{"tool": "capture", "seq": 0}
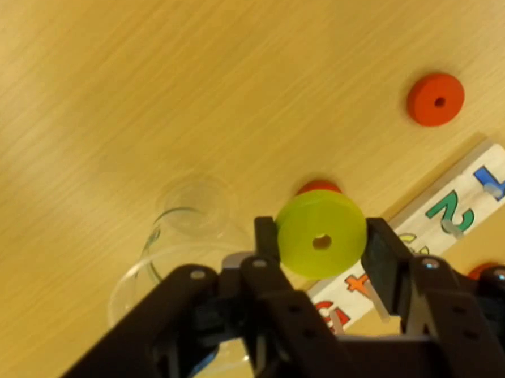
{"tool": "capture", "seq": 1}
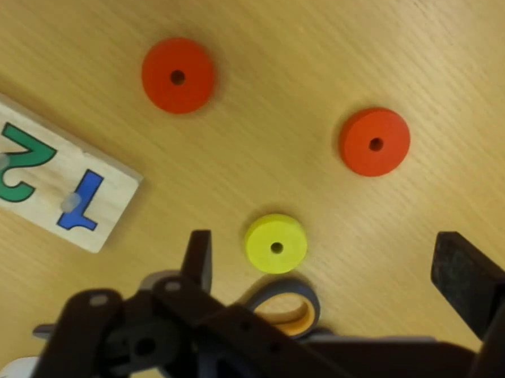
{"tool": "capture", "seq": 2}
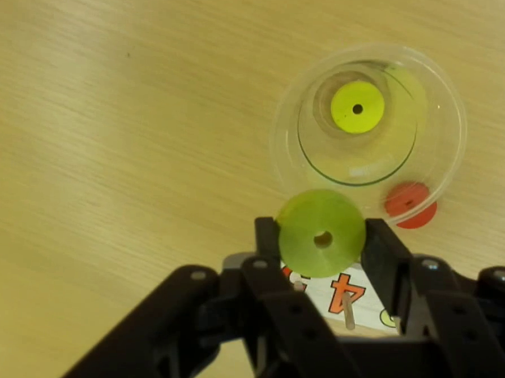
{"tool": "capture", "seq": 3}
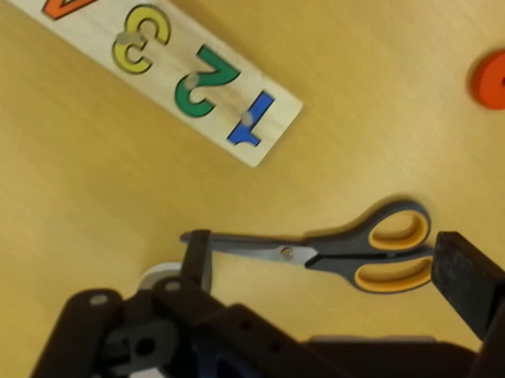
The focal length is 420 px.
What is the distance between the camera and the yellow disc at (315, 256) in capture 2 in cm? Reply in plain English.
The yellow disc at (315, 256) in capture 2 lies at roughly 16.5 centimetres from the camera.
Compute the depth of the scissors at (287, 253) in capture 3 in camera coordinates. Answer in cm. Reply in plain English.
The distance between the lens and the scissors at (287, 253) in capture 3 is 31.5 centimetres.
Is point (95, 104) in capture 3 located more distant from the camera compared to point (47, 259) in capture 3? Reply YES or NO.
NO
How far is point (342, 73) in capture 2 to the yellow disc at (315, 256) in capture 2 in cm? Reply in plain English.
From point (342, 73) in capture 2 to the yellow disc at (315, 256) in capture 2 it is 18.2 centimetres.
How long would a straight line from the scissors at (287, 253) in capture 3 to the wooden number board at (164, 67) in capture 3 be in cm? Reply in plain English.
distance from the scissors at (287, 253) in capture 3 to the wooden number board at (164, 67) in capture 3 is roughly 16.0 centimetres
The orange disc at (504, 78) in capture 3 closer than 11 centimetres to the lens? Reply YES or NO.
NO
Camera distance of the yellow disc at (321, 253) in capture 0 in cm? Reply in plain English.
The estimated depth of the yellow disc at (321, 253) in capture 0 from the camera is 16.3 centimetres.
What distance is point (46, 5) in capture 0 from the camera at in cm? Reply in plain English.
The z-distance from the camera to point (46, 5) in capture 0 is 23.3 centimetres.
